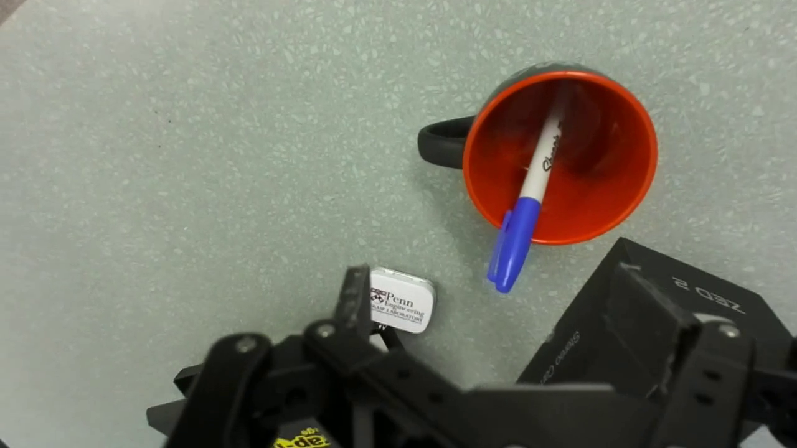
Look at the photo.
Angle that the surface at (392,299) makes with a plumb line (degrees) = 89
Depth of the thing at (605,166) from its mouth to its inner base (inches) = 3.4
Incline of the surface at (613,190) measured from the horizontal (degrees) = 84
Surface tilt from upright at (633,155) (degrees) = 7
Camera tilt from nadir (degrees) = 30
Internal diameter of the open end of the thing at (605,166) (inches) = 3.1
